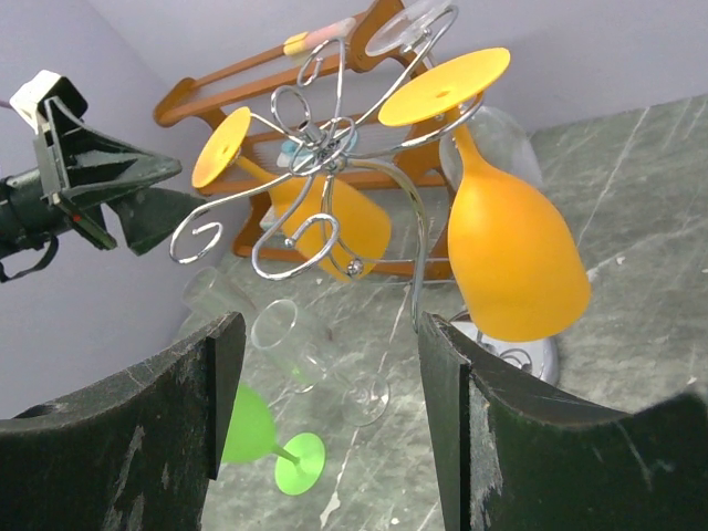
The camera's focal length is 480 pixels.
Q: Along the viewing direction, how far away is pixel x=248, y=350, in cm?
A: 77.6 centimetres.
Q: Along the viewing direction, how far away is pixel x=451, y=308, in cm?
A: 60.2 centimetres.
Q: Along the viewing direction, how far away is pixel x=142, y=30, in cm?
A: 87.4 centimetres.
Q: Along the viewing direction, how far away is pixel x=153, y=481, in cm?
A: 8.1 centimetres.
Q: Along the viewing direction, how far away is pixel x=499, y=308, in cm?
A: 30.5 centimetres.
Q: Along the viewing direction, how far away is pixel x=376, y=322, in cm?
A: 65.8 centimetres.
